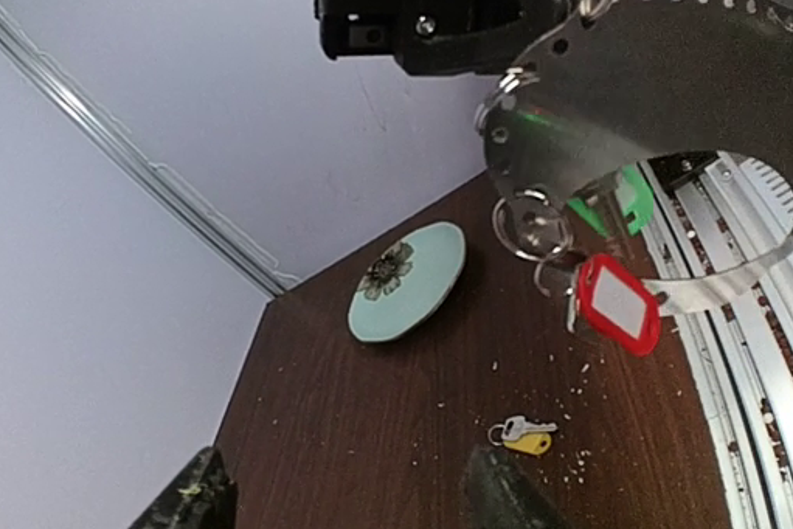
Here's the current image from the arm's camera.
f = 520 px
If this were one lens of a stereo pair, which would show the larger disparity between left and right images: the red-tagged key at pixel (618, 301) or the yellow-tagged key at pixel (525, 435)?
(A) the red-tagged key
(B) the yellow-tagged key
Answer: A
With +z pointing forward from the camera, does the yellow-tagged key at pixel (525, 435) have the lesser z coordinate compared with the red-tagged key at pixel (618, 301)?
(A) yes
(B) no
Answer: B
